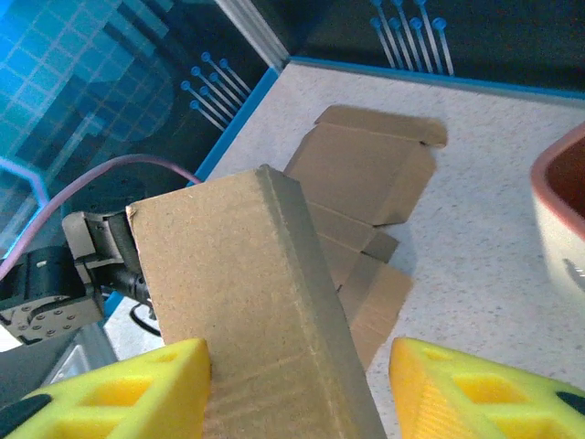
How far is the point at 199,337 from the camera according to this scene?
3.90 inches

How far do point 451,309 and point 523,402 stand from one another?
375 millimetres

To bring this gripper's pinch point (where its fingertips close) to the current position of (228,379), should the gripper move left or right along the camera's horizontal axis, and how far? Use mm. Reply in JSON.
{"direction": "left", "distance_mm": 19}

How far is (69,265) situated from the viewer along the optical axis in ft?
1.106

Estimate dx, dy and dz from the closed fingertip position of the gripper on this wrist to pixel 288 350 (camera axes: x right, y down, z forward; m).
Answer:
(-0.003, -0.001, 0.001)

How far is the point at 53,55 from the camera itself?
0.585m

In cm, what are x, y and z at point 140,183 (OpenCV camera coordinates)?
(-14.1, -3.7, 32.8)

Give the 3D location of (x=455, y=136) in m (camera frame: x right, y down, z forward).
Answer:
(0.223, -0.119, 0.491)

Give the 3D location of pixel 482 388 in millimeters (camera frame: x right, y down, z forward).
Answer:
(38, 33, 71)

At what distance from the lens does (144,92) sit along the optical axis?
0.695m

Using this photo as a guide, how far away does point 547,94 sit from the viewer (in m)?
0.449

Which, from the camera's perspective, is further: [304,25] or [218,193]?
[304,25]

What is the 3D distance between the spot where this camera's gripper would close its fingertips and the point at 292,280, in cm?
2.0

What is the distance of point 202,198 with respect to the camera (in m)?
0.104

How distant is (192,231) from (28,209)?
713 millimetres

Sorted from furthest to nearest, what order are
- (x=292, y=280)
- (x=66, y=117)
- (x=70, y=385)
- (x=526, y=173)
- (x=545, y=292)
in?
(x=66, y=117) → (x=526, y=173) → (x=545, y=292) → (x=292, y=280) → (x=70, y=385)

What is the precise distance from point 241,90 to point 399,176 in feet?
1.580

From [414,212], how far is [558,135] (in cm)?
18.4

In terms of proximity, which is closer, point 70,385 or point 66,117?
point 70,385

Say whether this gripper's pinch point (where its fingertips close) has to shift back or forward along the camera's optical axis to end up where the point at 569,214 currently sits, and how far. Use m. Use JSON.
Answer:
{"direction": "forward", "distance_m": 0.110}

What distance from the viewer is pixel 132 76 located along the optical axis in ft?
2.199

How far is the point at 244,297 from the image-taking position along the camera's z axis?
0.099 meters

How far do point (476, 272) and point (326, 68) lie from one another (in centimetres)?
49.8

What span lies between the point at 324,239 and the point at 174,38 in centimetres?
50.0

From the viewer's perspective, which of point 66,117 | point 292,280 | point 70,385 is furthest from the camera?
point 66,117

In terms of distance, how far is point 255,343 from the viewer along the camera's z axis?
0.096 m

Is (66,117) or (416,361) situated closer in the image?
(416,361)
